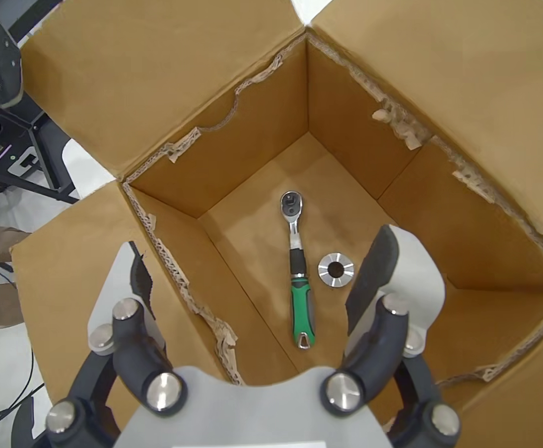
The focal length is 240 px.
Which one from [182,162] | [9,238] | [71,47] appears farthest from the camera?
[9,238]

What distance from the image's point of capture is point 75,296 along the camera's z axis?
0.643 ft

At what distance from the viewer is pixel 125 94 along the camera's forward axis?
7.73 inches

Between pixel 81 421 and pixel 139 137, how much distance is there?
0.721ft

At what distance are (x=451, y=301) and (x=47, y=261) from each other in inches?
16.32

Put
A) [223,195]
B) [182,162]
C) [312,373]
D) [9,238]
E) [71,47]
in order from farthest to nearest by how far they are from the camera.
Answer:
[9,238], [223,195], [182,162], [71,47], [312,373]

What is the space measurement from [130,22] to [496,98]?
0.29 m

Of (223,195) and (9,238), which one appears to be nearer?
(223,195)

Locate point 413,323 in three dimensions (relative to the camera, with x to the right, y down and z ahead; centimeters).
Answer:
(4.7, 3.3, 8.0)

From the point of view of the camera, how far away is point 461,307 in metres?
0.24

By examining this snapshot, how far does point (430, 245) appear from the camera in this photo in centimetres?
27.1

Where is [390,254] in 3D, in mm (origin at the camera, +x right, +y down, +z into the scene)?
(43, 12, 87)

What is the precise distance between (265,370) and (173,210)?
0.686 ft

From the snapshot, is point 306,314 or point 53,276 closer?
point 53,276

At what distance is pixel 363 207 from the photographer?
32.5 centimetres

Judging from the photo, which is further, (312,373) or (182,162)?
(182,162)

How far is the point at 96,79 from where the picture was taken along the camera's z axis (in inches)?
7.21

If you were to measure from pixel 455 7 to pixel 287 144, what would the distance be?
9.07 inches

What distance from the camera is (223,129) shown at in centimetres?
25.4

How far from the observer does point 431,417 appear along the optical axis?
0.209 feet

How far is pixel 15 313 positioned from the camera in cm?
72.0

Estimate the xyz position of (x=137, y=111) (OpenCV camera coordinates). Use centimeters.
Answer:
(-12.3, -10.1, 20.6)

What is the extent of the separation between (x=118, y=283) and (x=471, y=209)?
0.24 metres
